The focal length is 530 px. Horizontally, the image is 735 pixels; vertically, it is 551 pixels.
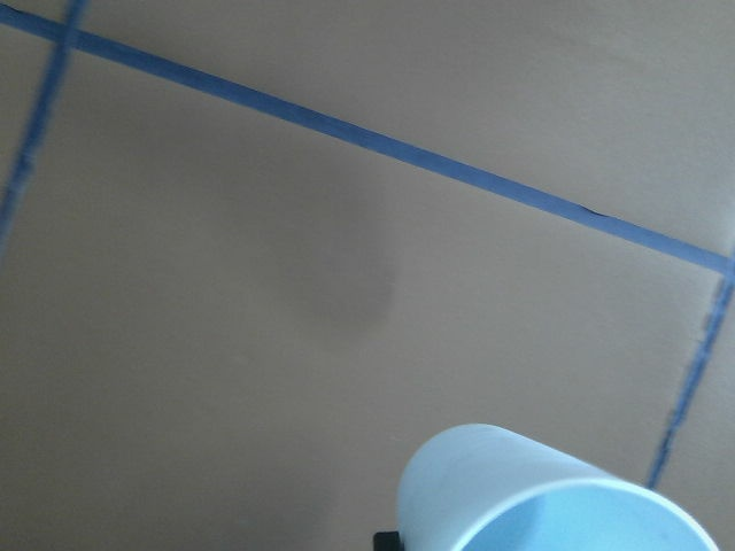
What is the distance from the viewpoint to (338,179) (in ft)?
0.97

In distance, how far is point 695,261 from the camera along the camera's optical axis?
32.1cm

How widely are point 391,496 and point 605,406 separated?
0.14 metres

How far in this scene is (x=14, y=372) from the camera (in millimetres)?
284

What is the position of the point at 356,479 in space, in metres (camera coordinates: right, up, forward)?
(-0.007, -0.116, 0.309)

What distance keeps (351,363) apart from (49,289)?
6.55 inches

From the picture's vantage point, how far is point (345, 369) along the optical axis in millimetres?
303

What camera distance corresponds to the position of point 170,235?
0.29 metres

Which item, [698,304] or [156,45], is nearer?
[156,45]

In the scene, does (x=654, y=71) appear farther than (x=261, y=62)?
Yes

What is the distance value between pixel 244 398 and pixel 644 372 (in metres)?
0.24

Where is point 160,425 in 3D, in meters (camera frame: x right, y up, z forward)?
(-0.115, -0.081, 0.295)

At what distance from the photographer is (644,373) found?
0.32 m

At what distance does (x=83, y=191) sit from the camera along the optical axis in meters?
0.28

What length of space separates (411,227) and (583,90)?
0.416 ft

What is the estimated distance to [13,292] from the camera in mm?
281

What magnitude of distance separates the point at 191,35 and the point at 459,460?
248 millimetres

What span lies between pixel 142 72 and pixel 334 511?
0.26 metres

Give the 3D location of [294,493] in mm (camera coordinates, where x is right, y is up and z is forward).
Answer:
(-42, -123, 305)

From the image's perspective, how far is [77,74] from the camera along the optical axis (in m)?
0.28
